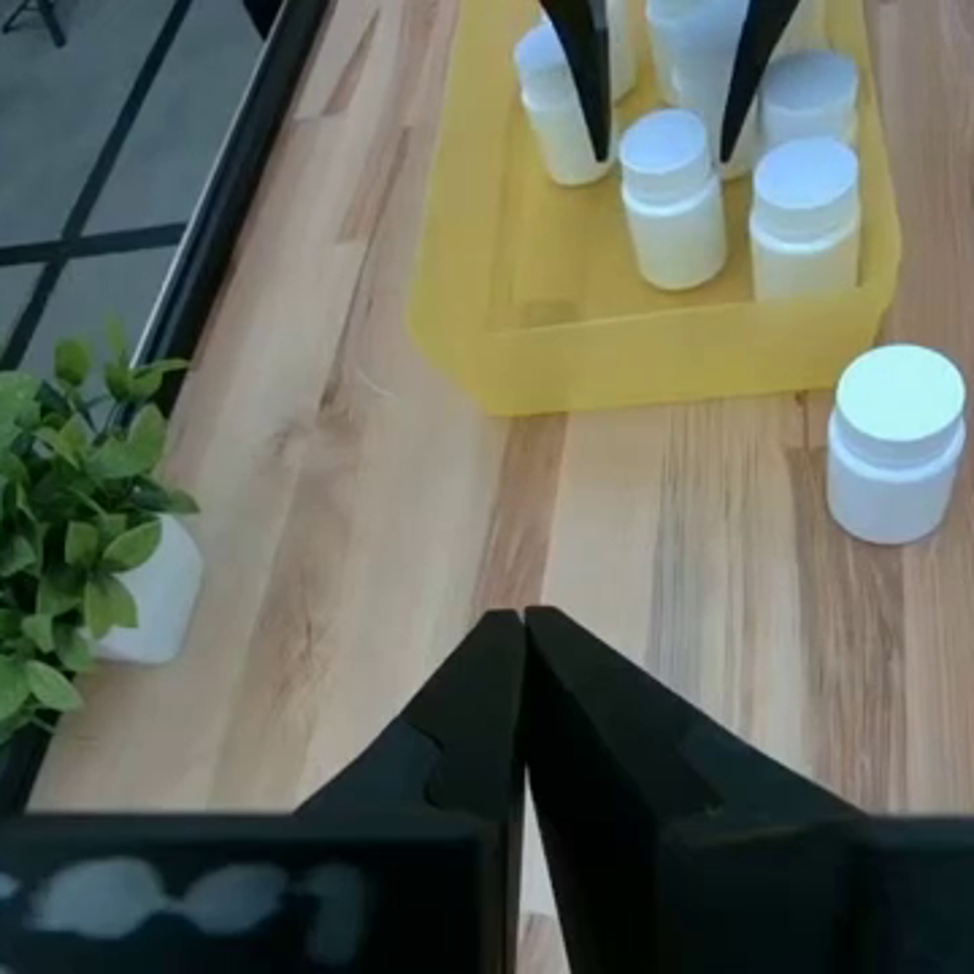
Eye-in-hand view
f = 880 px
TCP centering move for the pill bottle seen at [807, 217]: right by 117 millimeters, up by 43 millimeters
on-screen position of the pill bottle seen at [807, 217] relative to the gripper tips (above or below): above
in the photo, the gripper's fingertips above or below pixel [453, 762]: above
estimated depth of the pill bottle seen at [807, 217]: 312 millimeters
